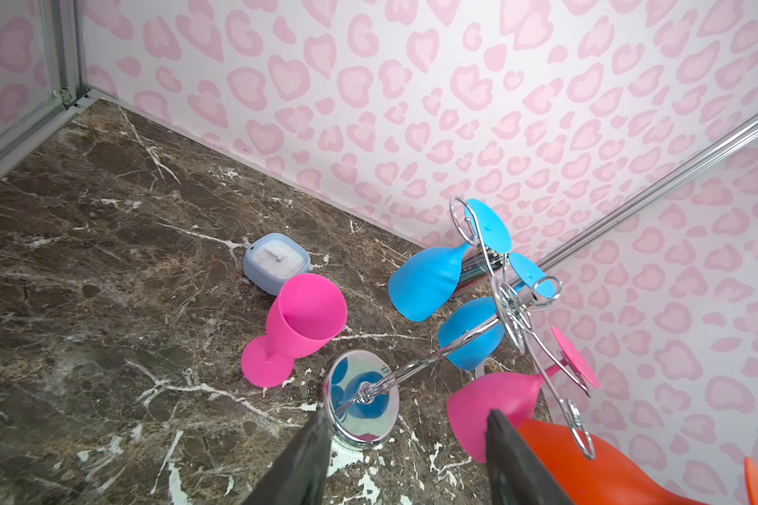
What forward advance puts the fingertips level with the pink cup seen at (308, 313), in cm? No need to be exact.
26 centimetres.
The pink cup seen at (308, 313) is on the left or the right of the end effector?
Left.
